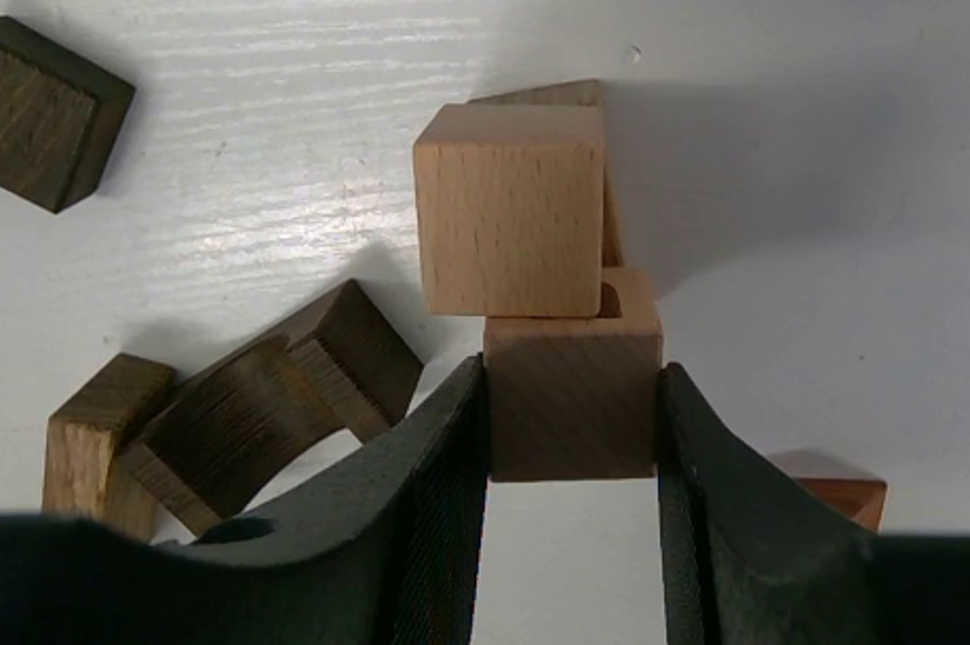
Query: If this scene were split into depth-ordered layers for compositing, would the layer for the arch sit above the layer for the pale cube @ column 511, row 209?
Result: no
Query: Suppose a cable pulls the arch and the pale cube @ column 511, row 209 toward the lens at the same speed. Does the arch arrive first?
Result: no
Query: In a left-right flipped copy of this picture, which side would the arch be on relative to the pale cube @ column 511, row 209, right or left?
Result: right
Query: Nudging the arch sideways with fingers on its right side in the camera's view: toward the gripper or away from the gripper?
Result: away from the gripper
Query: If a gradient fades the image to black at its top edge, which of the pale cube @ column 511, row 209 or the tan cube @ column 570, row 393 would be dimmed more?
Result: the pale cube
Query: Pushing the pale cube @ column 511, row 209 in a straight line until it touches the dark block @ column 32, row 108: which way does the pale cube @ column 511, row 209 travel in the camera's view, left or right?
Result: left
